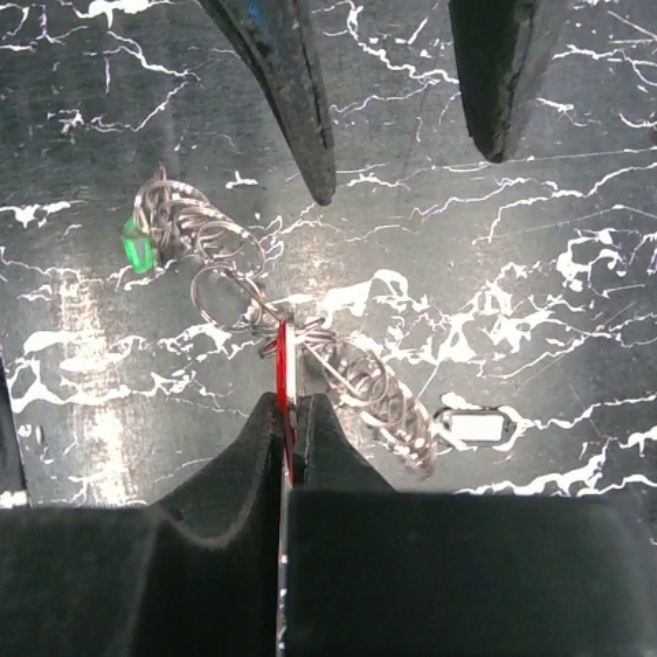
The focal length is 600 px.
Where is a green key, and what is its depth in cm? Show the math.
Location: (138, 245)
Opposite edges: (129, 222), (147, 271)
Apparent size = sqrt((147 - 129)^2 + (271 - 222)^2) = 52 px
True size ≈ 2.6 cm
Distance from the camera = focal length * true size / apparent size = 600 * 2.6 / 52 = 30.0 cm
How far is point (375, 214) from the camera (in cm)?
32.5
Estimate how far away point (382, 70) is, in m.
0.319
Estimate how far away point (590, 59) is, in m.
0.340
